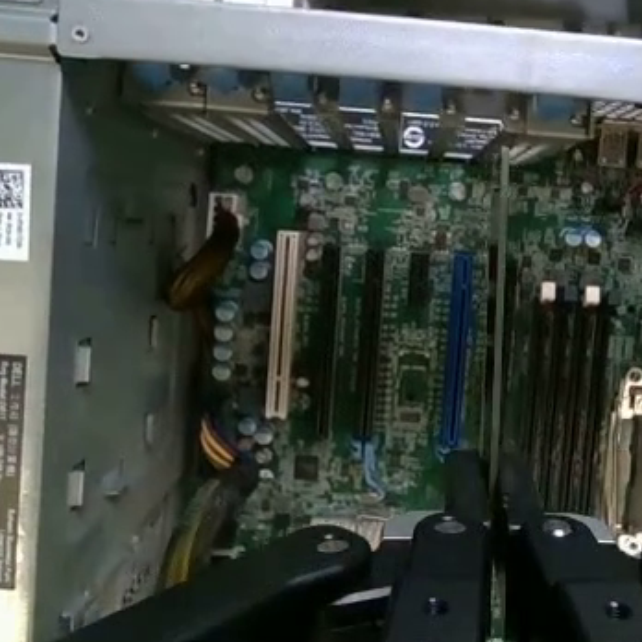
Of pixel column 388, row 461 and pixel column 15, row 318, pixel column 388, row 461 is lower.
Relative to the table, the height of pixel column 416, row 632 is 271 mm.
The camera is 352 mm above the table.
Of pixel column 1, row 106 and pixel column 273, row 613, pixel column 273, row 613 is higher.
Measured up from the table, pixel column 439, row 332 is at 0 mm.
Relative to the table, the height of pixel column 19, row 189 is 152 mm.
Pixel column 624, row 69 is 161 mm above the table.
